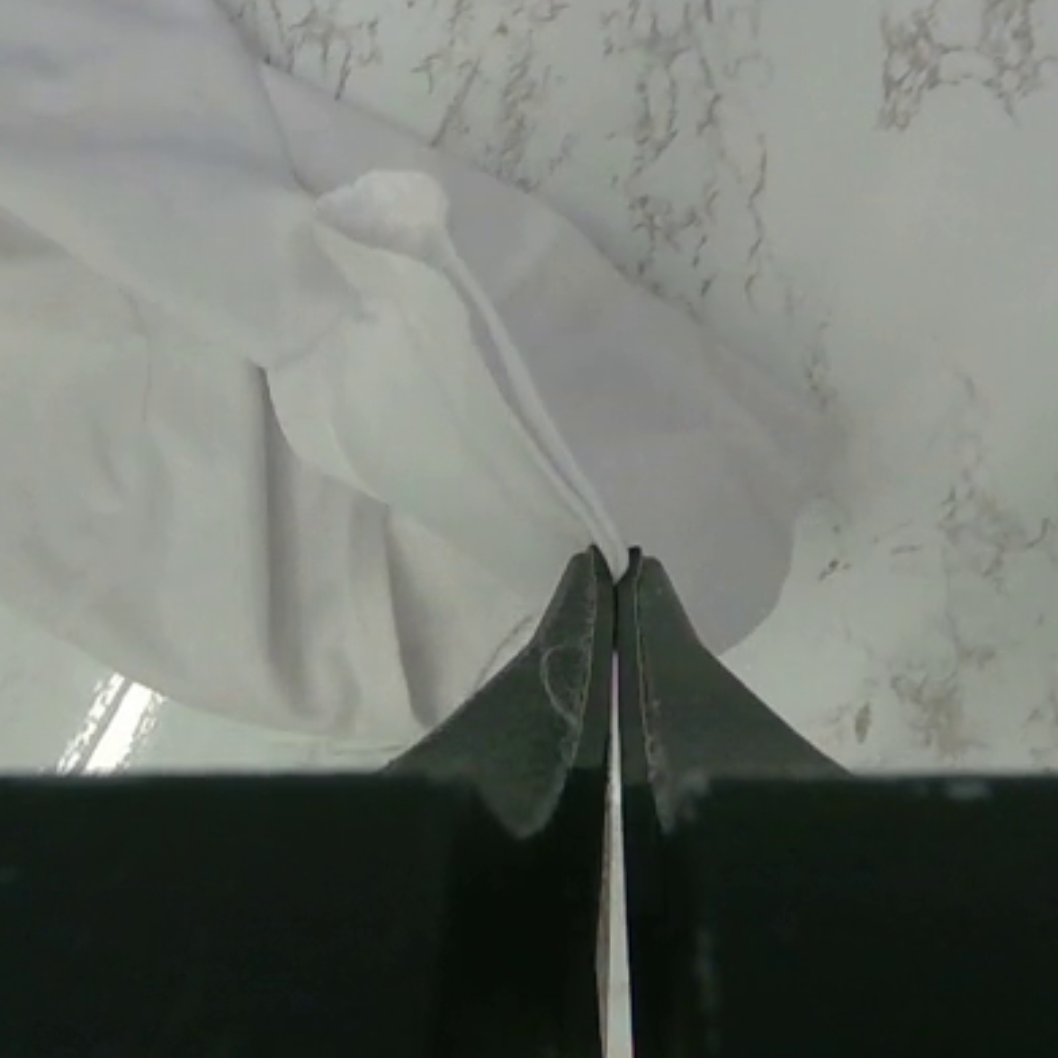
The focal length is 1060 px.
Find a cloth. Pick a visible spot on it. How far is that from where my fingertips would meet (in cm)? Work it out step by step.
Where the fingertips would meet: at (618, 582), depth ≈ 14.9 cm
Cloth: at (190, 365), depth ≈ 38.1 cm
Ahead = object depth - fingertip depth = 38.1 - 14.9 = 23.2 cm
Right of the fingertips ≈ -15.8 cm
Down from the fingertips ≈ -4.6 cm
Distance = √(ahead² + right² + down²) = √(23.2² + (-15.8)² + (-4.6)²) = 28.4 cm
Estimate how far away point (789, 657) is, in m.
0.377
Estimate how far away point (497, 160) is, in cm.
39.7
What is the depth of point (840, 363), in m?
0.393
